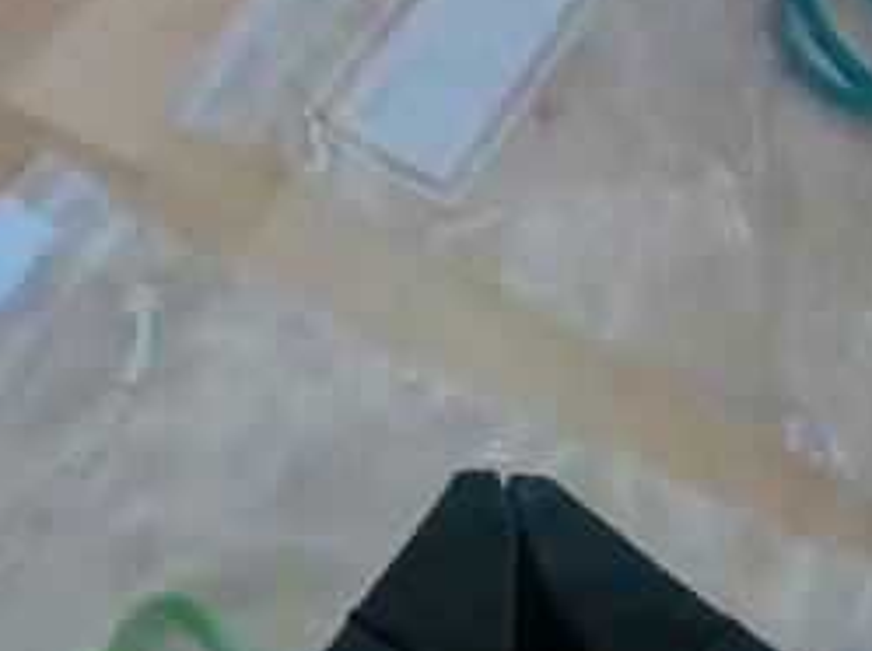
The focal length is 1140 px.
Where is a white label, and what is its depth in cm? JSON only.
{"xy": [453, 68], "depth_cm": 18.2}
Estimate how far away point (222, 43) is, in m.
0.178
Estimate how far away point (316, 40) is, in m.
0.181
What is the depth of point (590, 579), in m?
0.080
